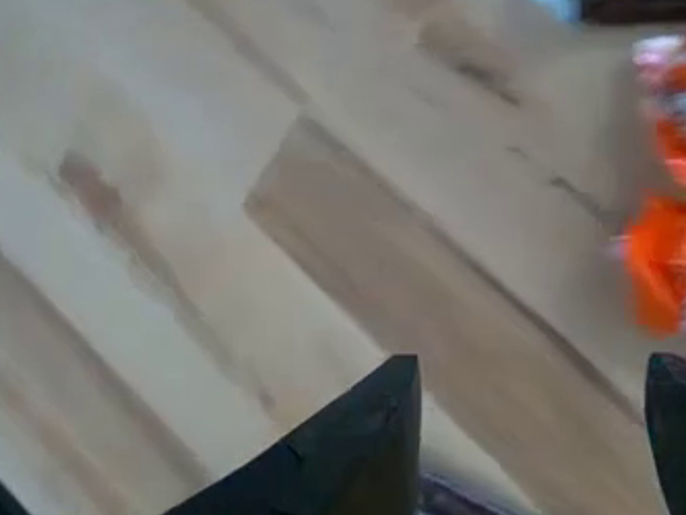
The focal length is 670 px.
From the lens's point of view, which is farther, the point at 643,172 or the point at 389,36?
the point at 389,36

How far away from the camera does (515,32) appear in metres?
0.162

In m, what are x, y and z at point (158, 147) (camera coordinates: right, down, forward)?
(-0.057, -0.035, 0.229)

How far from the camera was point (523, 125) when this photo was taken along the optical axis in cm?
16.5

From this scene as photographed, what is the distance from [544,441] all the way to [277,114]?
0.122 metres

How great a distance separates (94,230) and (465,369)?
141 mm

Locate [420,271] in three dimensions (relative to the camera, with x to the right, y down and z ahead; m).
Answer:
(0.022, 0.004, 0.190)

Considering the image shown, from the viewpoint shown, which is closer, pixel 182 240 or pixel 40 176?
pixel 182 240

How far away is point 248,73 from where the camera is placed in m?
0.205

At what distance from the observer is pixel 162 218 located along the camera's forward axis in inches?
9.26

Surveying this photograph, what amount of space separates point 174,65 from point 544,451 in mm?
160

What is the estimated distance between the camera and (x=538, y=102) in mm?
162

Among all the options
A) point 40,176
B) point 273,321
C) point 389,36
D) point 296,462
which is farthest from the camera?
point 40,176

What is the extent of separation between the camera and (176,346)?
0.805 feet

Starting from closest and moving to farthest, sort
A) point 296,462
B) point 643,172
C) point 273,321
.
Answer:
point 296,462, point 643,172, point 273,321

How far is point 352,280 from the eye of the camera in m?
0.203

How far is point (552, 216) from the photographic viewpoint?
16.7 centimetres

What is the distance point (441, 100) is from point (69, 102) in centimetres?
13.4

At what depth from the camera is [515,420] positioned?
0.185 m

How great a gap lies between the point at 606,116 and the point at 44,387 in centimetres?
23.7

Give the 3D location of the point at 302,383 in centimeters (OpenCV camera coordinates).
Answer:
(-1.2, 4.0, 22.1)

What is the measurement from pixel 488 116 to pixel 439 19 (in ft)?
0.091
